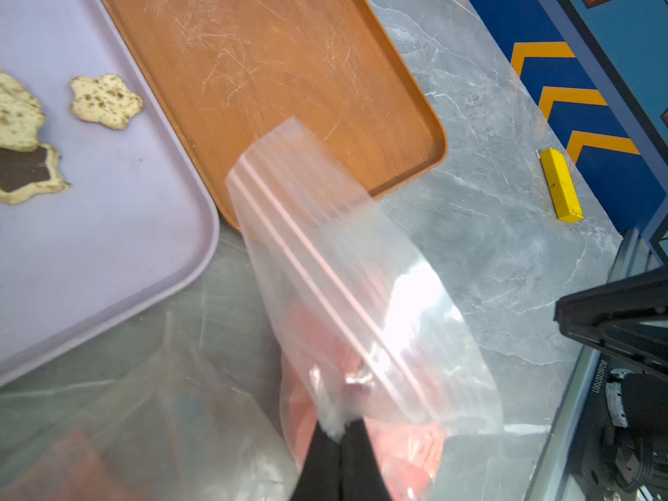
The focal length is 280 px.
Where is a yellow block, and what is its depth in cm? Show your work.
Pixel: (555, 164)
Edges: (549, 148), (572, 222)
Size in the image = √((572 − 549)² + (222 − 148)²) = 77 px
Physical size ≈ 9.4 cm
Depth = focal length × physical size / size in the image = 280 × 9.4 / 77 = 34.2 cm
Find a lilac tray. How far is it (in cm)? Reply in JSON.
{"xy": [87, 253], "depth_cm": 13.2}
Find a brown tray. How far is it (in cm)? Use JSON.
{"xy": [243, 65], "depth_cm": 20.2}
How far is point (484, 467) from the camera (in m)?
0.197
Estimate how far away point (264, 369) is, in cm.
15.4
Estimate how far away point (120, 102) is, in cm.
15.3
